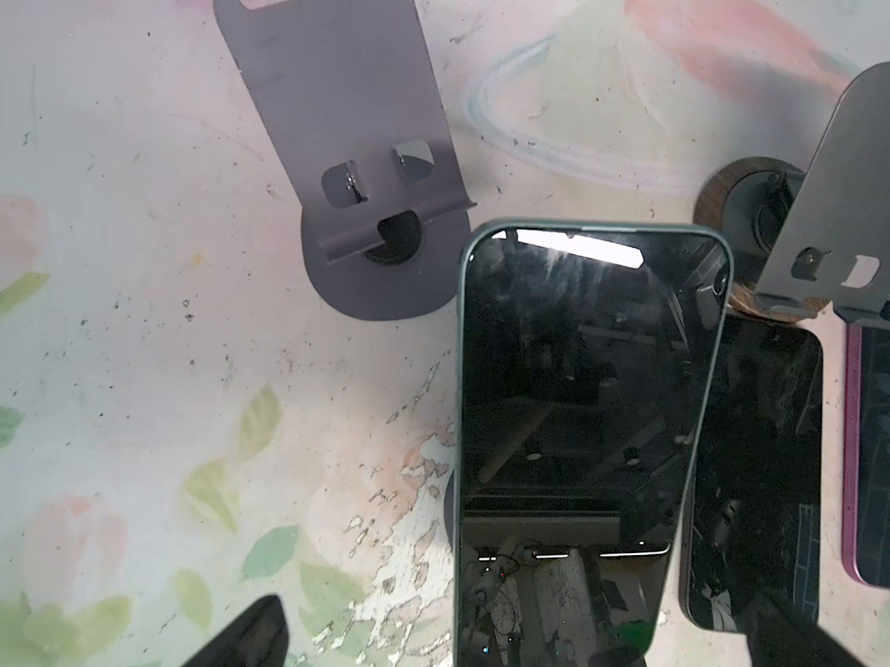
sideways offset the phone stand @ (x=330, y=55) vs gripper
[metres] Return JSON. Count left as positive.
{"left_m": 0.057}
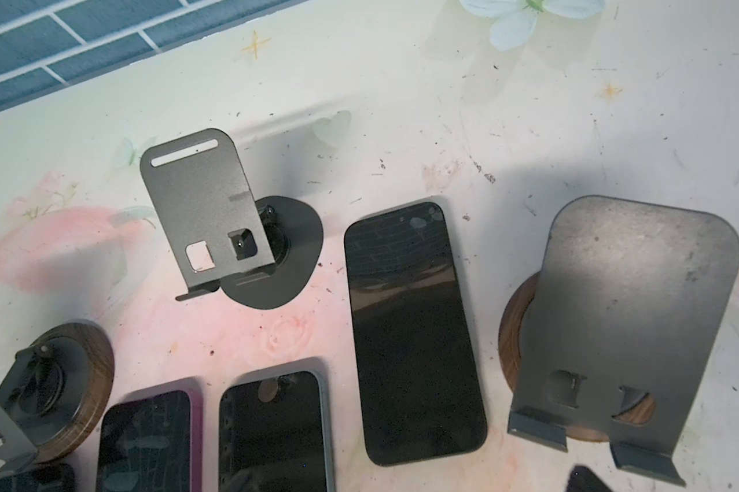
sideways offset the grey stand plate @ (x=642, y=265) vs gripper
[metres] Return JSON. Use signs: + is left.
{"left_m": -0.096}
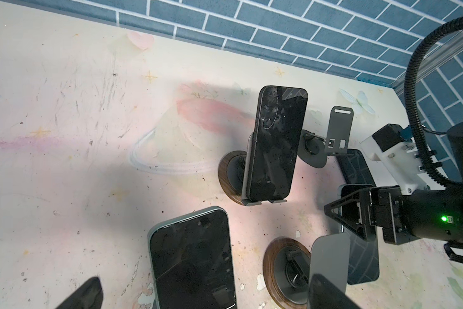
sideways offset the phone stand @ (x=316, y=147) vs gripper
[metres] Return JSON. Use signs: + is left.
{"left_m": -0.245}
